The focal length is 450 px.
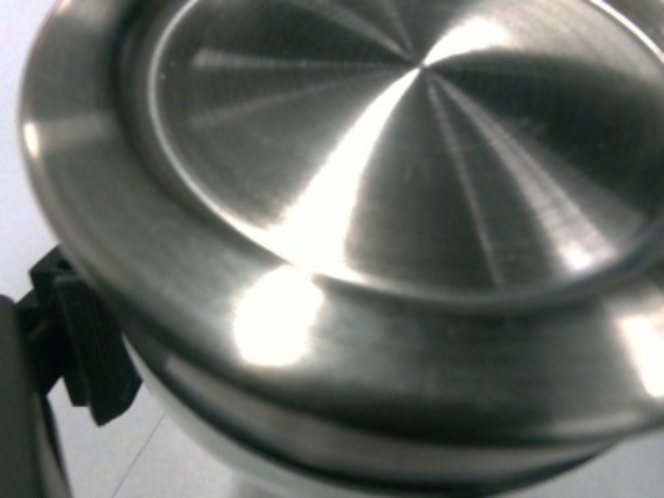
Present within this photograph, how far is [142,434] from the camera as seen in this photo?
0.163 meters

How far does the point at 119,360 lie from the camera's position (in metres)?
0.084

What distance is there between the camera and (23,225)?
8.12 inches

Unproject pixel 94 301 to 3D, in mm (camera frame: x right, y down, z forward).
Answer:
(-41, 9, 78)

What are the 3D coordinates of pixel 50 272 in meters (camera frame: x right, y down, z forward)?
(-0.048, 0.004, 0.077)

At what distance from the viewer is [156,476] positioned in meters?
0.156

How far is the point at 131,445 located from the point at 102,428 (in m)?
0.013

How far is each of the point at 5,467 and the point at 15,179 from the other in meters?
0.215

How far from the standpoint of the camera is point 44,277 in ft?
0.254

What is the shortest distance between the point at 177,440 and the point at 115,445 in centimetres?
2.2

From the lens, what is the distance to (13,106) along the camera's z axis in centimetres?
24.6

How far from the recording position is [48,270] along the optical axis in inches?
3.05

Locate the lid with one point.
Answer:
(422, 177)

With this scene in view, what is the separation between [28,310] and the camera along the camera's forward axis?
78 millimetres
